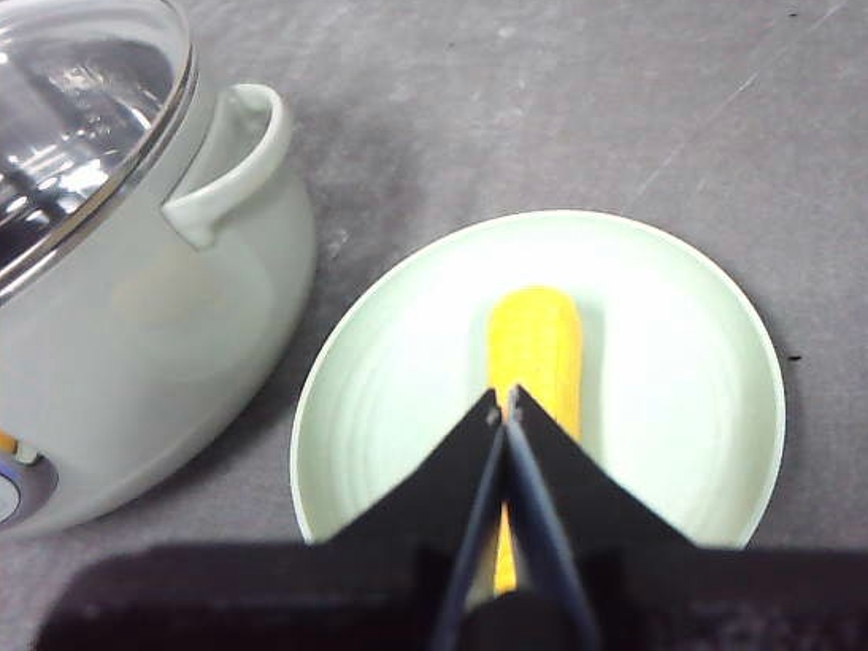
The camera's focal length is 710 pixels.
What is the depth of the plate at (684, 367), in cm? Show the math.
Real size: about 19.9 cm
Opposite edges: (309, 373), (782, 380)
Apparent size = sqrt((782 - 309)^2 + (380 - 373)^2) = 473 px
Depth = focal length * real size / apparent size = 710 * 19.9 / 473 = 29.9 cm
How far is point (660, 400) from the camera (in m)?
0.299
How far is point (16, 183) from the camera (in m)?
0.398
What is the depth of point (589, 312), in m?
0.334
